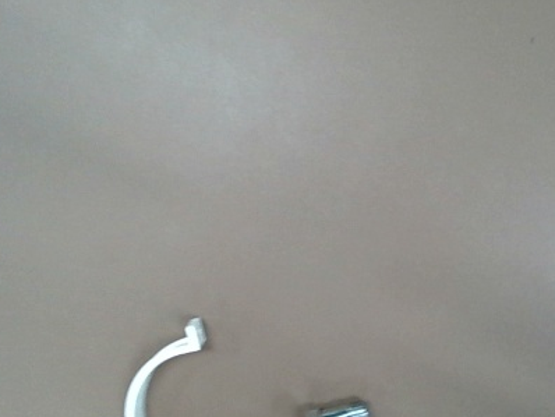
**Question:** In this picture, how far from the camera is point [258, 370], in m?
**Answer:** About 0.529 meters

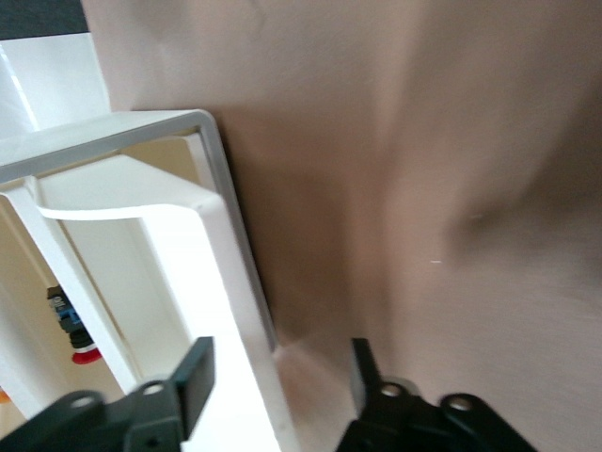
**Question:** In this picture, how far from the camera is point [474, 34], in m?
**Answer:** About 0.127 meters

